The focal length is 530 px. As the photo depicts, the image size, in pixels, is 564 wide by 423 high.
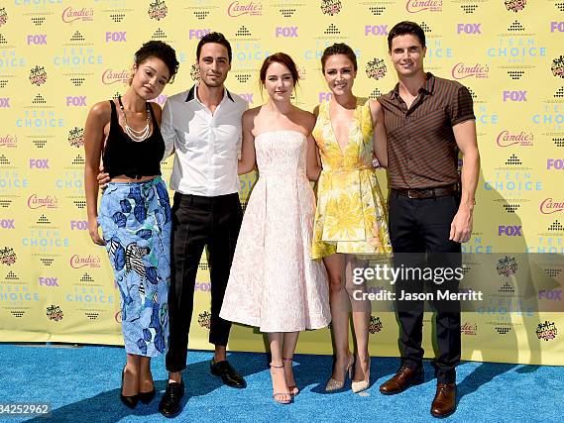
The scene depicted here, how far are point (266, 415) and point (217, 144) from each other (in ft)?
5.50

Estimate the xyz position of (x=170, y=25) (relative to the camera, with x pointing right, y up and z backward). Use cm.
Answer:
(-89, 149, -421)

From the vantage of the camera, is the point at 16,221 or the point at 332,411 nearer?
the point at 332,411

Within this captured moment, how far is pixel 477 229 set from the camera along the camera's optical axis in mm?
4061

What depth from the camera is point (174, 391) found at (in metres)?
3.28

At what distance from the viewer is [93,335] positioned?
14.9ft

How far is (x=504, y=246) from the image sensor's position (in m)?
4.04

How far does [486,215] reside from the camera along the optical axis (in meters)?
4.05

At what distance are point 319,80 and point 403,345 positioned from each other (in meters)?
2.10

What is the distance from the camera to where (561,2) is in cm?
381

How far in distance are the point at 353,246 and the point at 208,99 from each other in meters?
1.29

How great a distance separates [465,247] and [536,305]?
0.71m

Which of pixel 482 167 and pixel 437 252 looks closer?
pixel 437 252

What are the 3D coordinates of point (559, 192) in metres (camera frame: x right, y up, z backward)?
(2.09, 0.14, -3.95)

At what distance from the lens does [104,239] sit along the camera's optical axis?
3.10 metres

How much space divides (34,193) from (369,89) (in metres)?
2.94

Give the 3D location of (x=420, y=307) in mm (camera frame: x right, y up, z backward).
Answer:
(915, -634, -3461)

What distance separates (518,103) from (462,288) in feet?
4.91

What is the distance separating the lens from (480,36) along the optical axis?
3.90m

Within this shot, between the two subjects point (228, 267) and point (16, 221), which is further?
point (16, 221)

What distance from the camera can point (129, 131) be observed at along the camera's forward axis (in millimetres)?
3011
